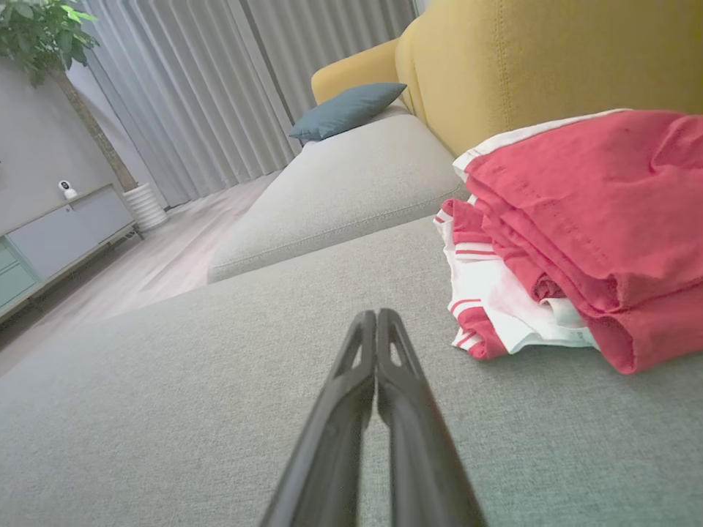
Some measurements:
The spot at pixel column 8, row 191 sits 2.472 metres from the camera.
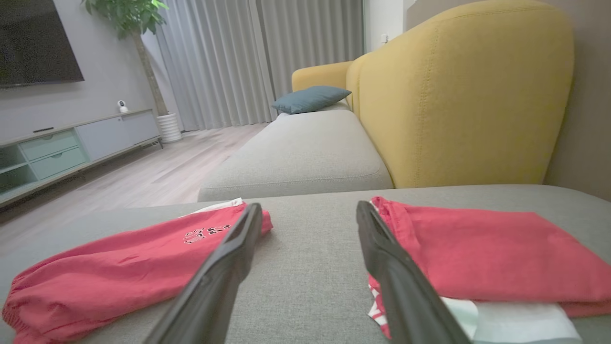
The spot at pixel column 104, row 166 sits 2.492 metres from the camera.
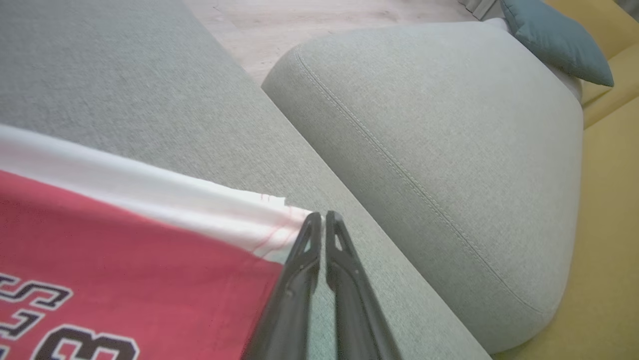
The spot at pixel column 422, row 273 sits 0.328 metres from the camera.
